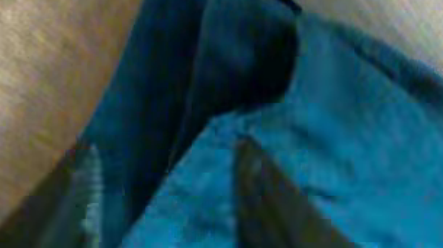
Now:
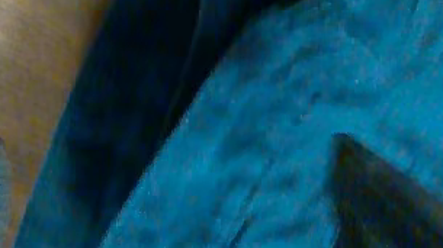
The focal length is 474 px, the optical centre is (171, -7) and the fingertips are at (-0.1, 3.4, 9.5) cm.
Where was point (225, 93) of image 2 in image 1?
[188, 181]
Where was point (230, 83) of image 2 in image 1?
[192, 172]
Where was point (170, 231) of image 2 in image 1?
out of view
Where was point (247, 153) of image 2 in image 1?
[212, 234]
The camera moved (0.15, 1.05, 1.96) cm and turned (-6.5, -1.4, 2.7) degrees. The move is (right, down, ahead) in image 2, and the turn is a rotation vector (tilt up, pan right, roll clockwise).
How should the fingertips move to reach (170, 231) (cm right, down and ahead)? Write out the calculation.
Match in image 1: out of view, so can't triangulate
Estimated depth: about 15.6 cm
Right of the camera = (x - centre x) * depth / focal length = (170 - 171) * 15.6 / 474 = 0.0 cm
Down from the camera = (y - centre y) * depth / focal length = (231 - (-7)) * 15.6 / 474 = 7.8 cm
Offset = (right, down, depth) - fingertips = (0.0, 7.8, 15.6) - (-0.1, 3.4, 9.5) = (0.1, 4.4, 6.1) cm
Between the fingers? no
